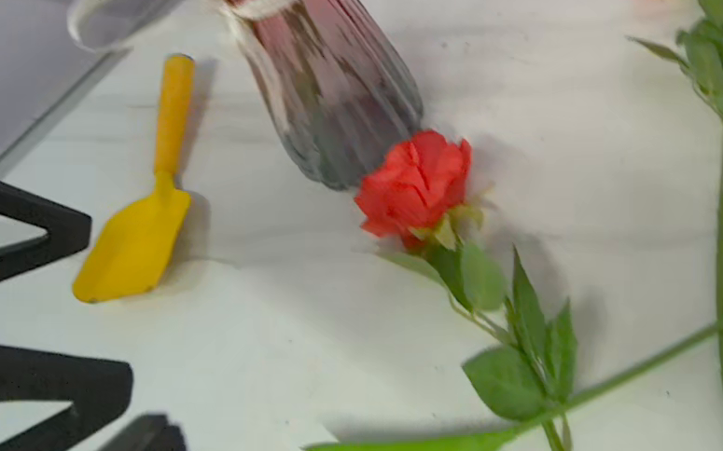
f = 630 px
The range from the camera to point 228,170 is 21 inches.
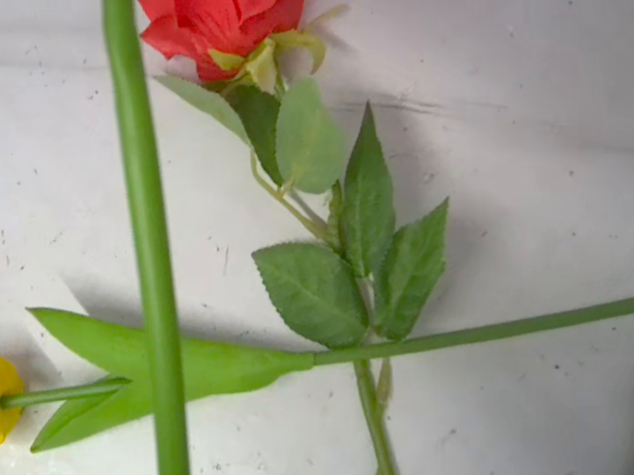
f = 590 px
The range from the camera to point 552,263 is 10 inches.
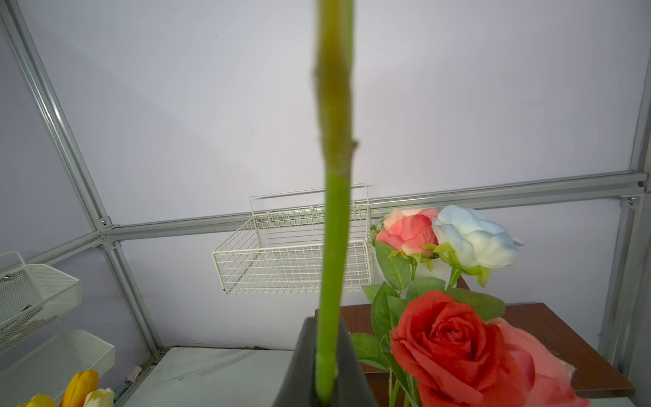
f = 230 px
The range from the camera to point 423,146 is 17 inches.
